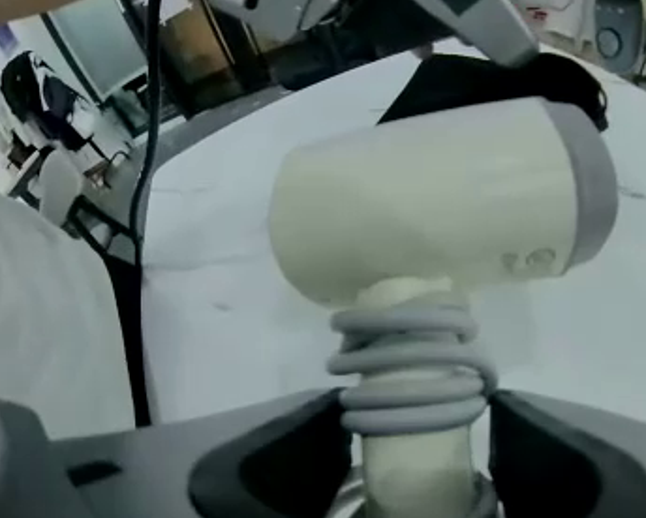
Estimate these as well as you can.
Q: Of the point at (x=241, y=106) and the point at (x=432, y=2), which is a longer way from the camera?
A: Looks like the point at (x=241, y=106).
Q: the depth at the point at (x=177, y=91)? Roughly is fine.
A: Depth: 2.54 m.
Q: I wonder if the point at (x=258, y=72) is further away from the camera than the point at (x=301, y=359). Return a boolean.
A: true
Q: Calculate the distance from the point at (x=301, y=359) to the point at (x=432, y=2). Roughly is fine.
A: It's about 0.22 m.
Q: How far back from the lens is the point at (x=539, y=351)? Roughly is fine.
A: About 0.13 m from the camera.
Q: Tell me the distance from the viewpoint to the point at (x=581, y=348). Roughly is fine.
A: 0.12 m or so.
